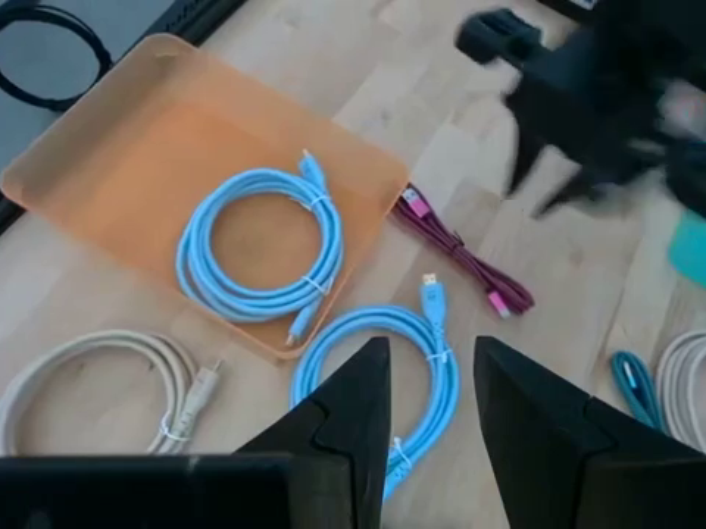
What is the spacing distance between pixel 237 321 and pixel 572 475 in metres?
0.35

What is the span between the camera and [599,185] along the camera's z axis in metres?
0.27

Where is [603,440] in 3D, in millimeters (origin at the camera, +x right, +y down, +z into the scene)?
(32, 23, 59)

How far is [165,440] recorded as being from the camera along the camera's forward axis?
1.152 feet

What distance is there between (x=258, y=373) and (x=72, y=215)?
0.692 ft

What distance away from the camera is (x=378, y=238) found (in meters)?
0.44

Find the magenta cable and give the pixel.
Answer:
(456,256)

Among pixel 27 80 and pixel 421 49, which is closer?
pixel 421 49

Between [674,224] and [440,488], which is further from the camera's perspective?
[674,224]

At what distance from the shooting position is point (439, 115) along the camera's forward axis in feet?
1.64

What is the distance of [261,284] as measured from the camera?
412 mm

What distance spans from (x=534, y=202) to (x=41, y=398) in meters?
0.46

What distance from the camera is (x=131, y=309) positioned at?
0.40 m

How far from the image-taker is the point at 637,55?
22.5cm

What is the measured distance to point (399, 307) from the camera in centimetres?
40.4

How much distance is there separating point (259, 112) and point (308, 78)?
0.219 feet

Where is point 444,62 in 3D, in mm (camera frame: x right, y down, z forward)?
(103, -226, 527)

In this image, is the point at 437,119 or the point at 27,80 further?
the point at 27,80
